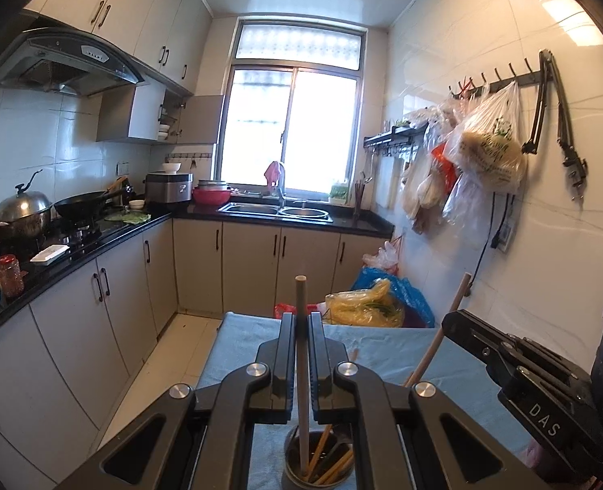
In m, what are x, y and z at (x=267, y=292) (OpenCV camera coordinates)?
(-0.231, 0.318, 1.640)

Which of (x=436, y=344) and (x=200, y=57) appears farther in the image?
(x=200, y=57)

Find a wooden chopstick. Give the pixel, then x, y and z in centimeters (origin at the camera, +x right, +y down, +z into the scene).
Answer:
[301,301], at (0.0, 2.5, 11.1)

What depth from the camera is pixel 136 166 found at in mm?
1634

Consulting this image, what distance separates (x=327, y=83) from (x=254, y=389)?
7.497 ft

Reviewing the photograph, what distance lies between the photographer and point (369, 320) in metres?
0.89

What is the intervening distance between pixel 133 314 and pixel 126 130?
105.1 centimetres

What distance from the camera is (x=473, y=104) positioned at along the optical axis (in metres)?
0.67

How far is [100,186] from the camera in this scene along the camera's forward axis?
4.050 feet

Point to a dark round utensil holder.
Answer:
(316, 481)

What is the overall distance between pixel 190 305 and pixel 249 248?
25.98 inches

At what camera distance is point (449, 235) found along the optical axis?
91.9cm

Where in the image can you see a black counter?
(82,252)

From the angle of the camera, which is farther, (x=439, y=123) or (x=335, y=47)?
(x=335, y=47)

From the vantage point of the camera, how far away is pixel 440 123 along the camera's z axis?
0.73 meters

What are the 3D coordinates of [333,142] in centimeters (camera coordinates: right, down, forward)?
(26.5, -87.0, 197.2)

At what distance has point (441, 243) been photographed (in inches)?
38.40

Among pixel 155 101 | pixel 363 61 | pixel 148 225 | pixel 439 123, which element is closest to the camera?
pixel 439 123

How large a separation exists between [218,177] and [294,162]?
66.0 cm

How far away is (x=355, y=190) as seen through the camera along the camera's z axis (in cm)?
191.5
